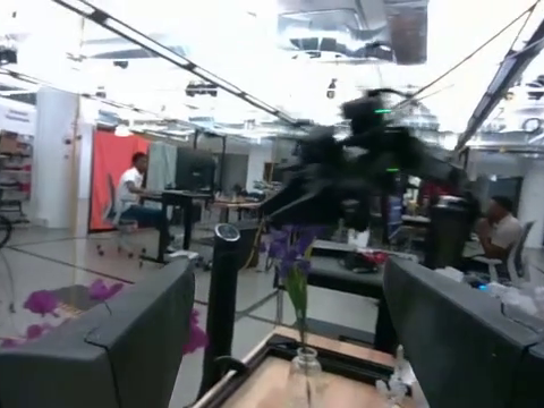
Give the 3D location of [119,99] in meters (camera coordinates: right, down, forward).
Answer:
(-2.276, -1.561, 5.386)

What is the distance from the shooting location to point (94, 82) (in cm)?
530.5

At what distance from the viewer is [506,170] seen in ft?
16.880

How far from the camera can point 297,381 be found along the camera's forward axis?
66.3cm

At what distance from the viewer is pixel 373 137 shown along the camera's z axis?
1.648 feet

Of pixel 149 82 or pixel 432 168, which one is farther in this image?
pixel 149 82

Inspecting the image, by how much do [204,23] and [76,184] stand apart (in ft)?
10.286

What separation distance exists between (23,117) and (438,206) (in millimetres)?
5857

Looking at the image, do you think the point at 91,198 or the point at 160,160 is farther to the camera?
the point at 91,198

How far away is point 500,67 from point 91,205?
521.7cm

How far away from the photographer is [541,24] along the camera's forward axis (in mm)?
2259

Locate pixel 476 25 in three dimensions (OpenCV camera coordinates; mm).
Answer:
(1794, -1569, 3288)

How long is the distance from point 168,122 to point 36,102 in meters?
1.851

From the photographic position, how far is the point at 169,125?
5.511 metres

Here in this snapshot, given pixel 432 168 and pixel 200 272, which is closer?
pixel 432 168

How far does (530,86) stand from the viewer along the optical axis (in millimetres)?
4880

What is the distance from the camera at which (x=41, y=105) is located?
5127 millimetres
